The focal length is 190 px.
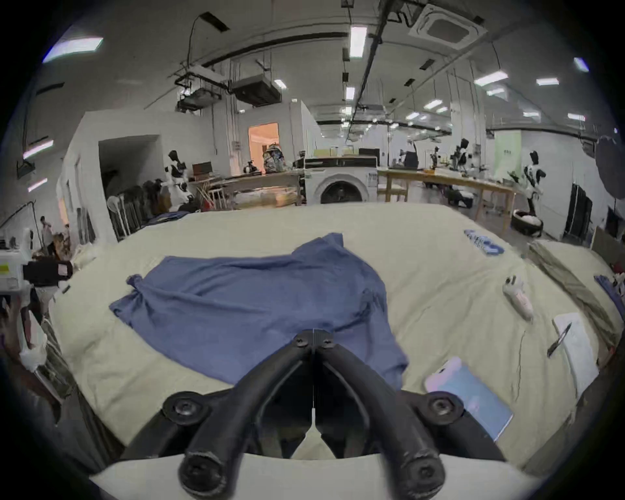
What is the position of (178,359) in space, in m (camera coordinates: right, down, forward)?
(-0.220, 0.180, 0.216)

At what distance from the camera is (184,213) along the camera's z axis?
1.110 m

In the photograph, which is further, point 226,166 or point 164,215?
point 226,166

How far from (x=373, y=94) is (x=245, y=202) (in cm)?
807.6

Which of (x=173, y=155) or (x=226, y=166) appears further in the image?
(x=226, y=166)

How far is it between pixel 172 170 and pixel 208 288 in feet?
13.132

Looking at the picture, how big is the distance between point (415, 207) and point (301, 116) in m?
6.115

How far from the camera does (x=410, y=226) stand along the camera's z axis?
0.655 meters

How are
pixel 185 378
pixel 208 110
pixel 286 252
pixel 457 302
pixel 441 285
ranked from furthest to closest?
1. pixel 208 110
2. pixel 286 252
3. pixel 441 285
4. pixel 457 302
5. pixel 185 378

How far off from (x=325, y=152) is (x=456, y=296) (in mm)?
7945

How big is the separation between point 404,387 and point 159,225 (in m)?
1.398

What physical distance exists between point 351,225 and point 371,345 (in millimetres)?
526

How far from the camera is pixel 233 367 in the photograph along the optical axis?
0.218 metres

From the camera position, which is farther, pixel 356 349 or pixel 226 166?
pixel 226 166

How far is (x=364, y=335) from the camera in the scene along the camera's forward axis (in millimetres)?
250

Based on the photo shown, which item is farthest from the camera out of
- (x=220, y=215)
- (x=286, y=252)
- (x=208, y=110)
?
(x=208, y=110)

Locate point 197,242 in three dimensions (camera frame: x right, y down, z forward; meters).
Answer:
(-0.457, -0.031, 0.649)

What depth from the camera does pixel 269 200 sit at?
2.019 meters

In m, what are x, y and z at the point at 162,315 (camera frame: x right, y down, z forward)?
(-0.324, 0.142, 0.298)

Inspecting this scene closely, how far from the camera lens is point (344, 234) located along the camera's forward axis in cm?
62.1

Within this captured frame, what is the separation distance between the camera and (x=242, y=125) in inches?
211.72

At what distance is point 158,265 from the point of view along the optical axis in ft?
1.581

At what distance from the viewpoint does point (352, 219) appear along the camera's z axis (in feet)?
2.514
